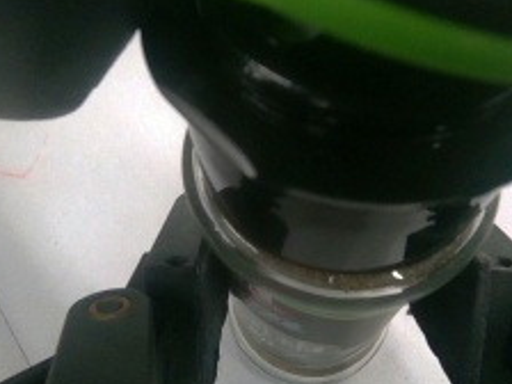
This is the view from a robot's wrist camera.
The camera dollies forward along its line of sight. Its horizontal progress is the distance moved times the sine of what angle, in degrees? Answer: 29
